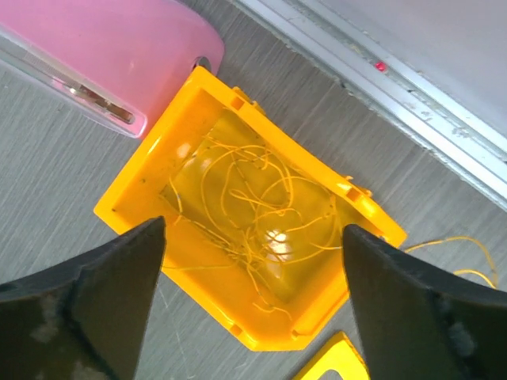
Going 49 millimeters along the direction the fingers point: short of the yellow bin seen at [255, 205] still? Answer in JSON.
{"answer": true}
